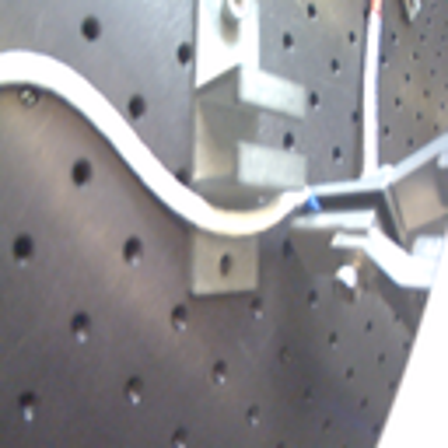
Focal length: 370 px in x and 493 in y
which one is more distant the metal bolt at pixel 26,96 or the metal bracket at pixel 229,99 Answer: The metal bracket.
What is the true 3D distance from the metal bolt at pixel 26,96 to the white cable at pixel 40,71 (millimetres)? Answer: 11mm.
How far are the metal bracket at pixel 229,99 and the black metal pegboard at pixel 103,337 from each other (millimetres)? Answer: 72mm.
